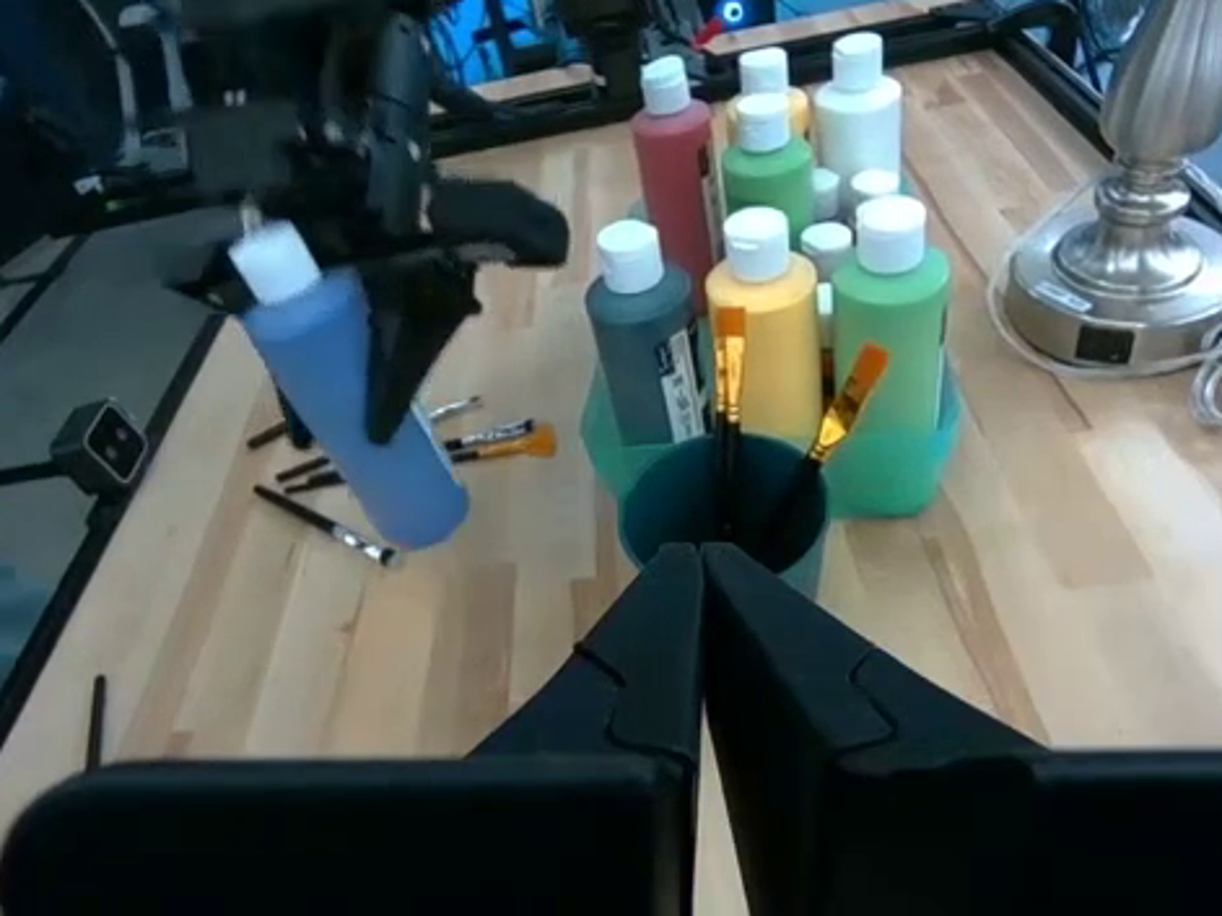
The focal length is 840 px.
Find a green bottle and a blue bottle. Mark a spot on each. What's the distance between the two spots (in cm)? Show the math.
Green bottle: pixel (769, 162), depth: about 44.7 cm
Blue bottle: pixel (307, 320), depth: about 33.7 cm
Gap across the image: about 22.7 cm
Depth gap = 44.7 - 33.7 = 11.0 cm
Total distance = sqrt(gap across the image^2 + depth gap^2) = sqrt(22.7^2 + 11.0^2) = 25.2 cm
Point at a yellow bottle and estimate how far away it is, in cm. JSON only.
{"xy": [761, 281], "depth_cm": 35.9}
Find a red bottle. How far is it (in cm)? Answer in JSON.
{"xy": [675, 120], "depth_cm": 50.0}
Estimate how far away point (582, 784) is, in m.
0.03
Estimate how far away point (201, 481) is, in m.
0.56
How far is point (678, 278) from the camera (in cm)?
37.8
